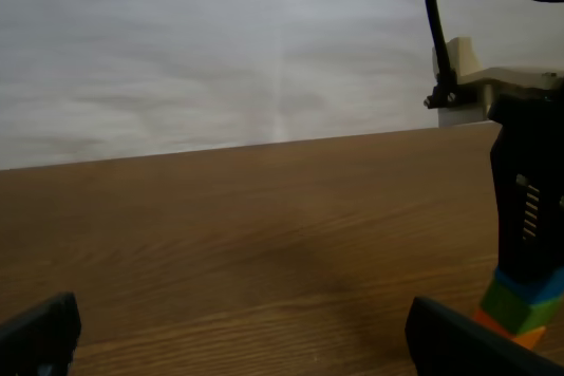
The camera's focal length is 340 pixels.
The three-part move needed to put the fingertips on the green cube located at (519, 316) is 17.4 cm to the right, 9.1 cm down and 9.0 cm forward.
